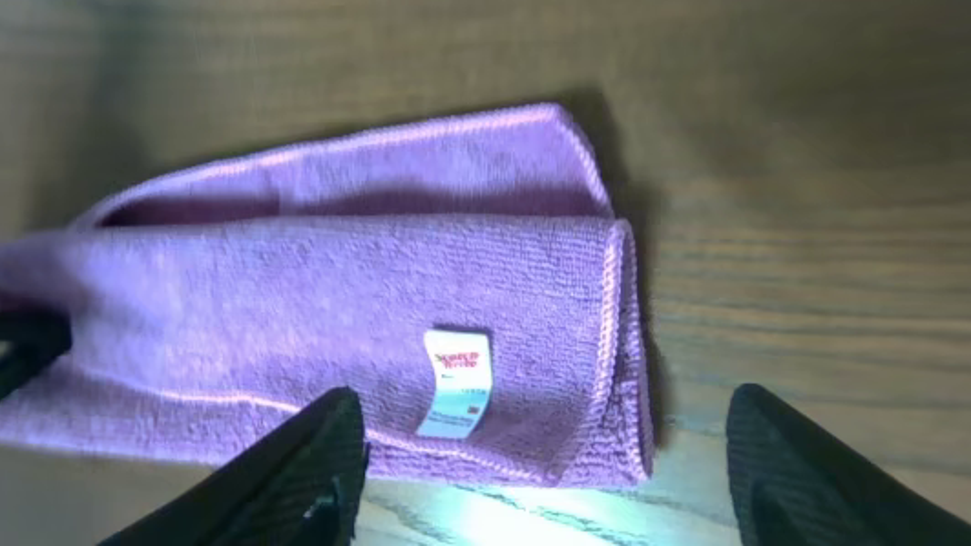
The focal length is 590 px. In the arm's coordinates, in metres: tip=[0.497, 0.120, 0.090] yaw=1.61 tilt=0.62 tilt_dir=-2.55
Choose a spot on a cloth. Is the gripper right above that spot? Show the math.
Cloth: pixel (254, 282)
Going straight down, the gripper lands at: (644, 354)
Gap right in the image ≈ -0.143 m
Gap up in the image ≈ 0.020 m
Image right, in the arm's axes = (cos(yaw), sin(yaw)) = (cos(1.61), sin(1.61)) = (-0.039, 0.999)
Image up, in the arm's axes = (-sin(yaw), cos(yaw)) = (-0.999, -0.039)
Move = gap right × image right + gap up × image up = -0.143 × (-0.039, 0.999) + 0.020 × (-0.999, -0.039) = (-0.014, -0.144) m
New position = tip + move = (0.497, 0.120) + (-0.014, -0.144) = (0.483, -0.024) m
Distance to move = √((-0.014)² + (-0.144)²) = 0.145 m
Lined up (within 0.02 m)? 0.145 ≥ 0.02, so no
